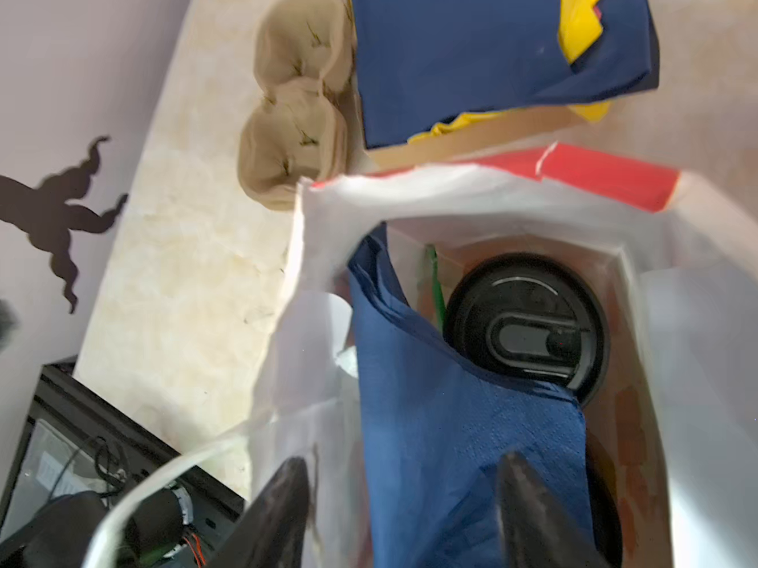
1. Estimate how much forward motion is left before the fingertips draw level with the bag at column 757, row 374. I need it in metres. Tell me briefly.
0.011 meters.
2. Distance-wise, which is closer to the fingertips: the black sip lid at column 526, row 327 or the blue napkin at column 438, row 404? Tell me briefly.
Go with the blue napkin.
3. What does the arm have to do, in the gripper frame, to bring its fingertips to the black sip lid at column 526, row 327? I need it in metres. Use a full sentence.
The gripper should go 0.068 meters to the right, 0.035 meters down and 0.101 meters forward.
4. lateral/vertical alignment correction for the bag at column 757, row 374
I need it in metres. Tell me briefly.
That's 0.091 meters to the right and 0.019 meters up.
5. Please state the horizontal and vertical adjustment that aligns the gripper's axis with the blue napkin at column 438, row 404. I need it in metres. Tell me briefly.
You'd move 0.017 meters to the right and 0.032 meters down.
